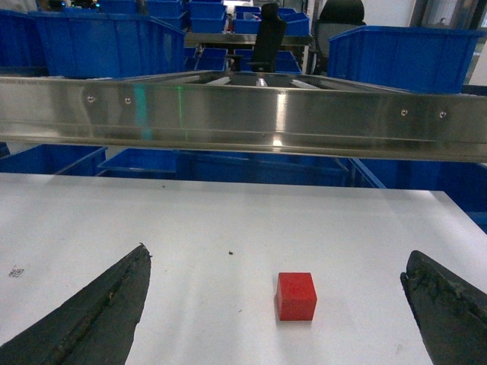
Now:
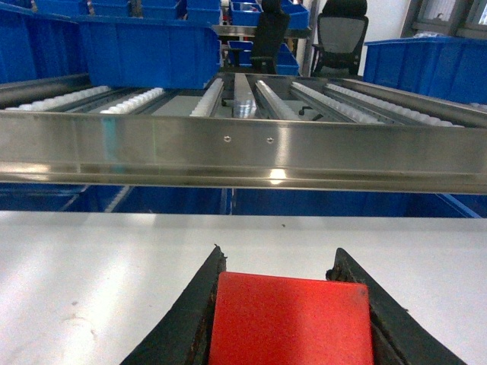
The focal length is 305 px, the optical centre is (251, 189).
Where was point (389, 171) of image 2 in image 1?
[245, 131]
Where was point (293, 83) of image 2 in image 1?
[257, 78]
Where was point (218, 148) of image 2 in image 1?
[84, 108]
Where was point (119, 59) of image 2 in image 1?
[73, 52]
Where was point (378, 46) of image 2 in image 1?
[335, 41]
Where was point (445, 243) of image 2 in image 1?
[313, 205]
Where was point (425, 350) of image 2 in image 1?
on the gripper
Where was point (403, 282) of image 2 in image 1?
[247, 233]
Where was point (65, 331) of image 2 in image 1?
out of view
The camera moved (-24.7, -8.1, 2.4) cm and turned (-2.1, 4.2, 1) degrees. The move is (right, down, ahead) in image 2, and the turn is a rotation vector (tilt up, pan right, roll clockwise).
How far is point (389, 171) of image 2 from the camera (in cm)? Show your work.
Match in image 1: (245, 131)
Lens distortion: small
Without the rotation = (245, 131) rotated by (2.1, -4.2, -1) degrees = (221, 119)
Disparity in x = 221 - 389 = -168 px
Pixels from centre = 221 - 251 = -30 px
Depth = (focal length * move right - pixels from centre * move ahead) / disparity = (305 * (-24.7) - (-30) * 2.4) / (-168) = (-7533.5 - (-72)) / (-168) = -7461.5 / (-168) = 44.4 cm
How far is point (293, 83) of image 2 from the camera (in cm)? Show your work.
Match in image 1: (257, 78)
Lens distortion: small
Without the rotation = (257, 78) rotated by (2.1, -4.2, -1) degrees = (232, 65)
Disparity in x = 232 - 293 = -61 px
Pixels from centre = 232 - 251 = -19 px
Depth = (focal length * move right - pixels from centre * move ahead) / disparity = (305 * (-24.7) - (-19) * 2.4) / (-61) = (-7533.5 - (-45.6)) / (-61) = -7487.9 / (-61) = 122.8 cm
